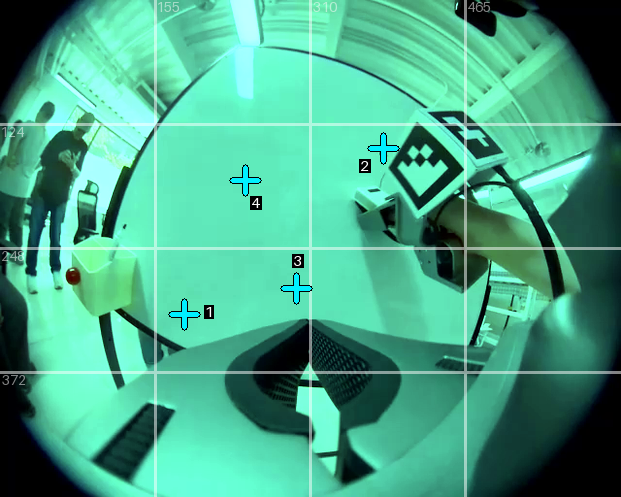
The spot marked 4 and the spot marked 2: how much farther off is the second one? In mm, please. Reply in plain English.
My estimate is 49 mm.
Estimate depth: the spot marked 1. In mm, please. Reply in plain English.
It's 200 mm away.
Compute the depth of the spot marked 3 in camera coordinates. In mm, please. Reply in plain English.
I'd estimate 234 mm.
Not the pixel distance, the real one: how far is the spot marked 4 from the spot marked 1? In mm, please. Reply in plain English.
Around 262 mm.
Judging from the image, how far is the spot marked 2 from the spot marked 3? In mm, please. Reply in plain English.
I get 353 mm.
